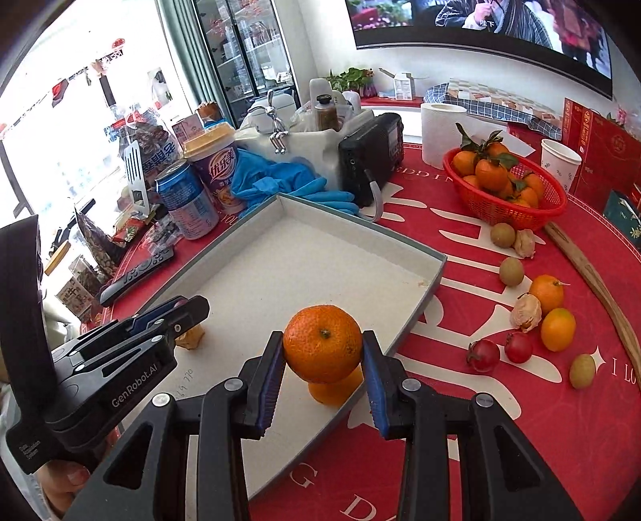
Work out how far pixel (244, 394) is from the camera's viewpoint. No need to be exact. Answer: Looks like 3 in.
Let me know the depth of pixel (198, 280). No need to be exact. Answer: Roughly 10 in.
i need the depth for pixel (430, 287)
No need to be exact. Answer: About 6 in from the camera.
